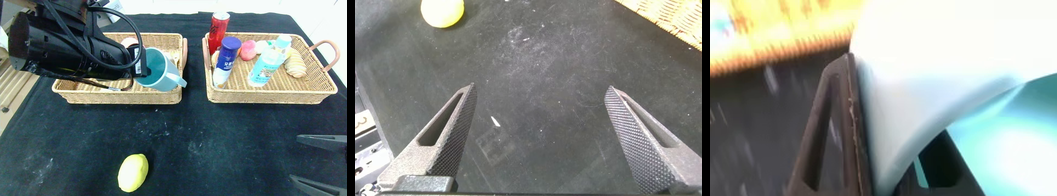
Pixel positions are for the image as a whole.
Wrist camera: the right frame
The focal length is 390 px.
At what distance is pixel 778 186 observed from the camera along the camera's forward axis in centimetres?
26.3

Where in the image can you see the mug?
(998, 46)

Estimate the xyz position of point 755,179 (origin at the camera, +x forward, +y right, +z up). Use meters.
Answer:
(0.256, -0.086, -0.055)

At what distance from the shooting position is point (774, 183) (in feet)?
0.859

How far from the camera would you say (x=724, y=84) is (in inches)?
9.49

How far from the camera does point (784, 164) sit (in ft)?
0.865

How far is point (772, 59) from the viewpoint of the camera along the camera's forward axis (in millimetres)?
253

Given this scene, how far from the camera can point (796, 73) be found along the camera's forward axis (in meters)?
0.261

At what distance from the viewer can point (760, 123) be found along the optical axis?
9.99 inches

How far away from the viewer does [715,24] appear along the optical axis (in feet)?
0.741
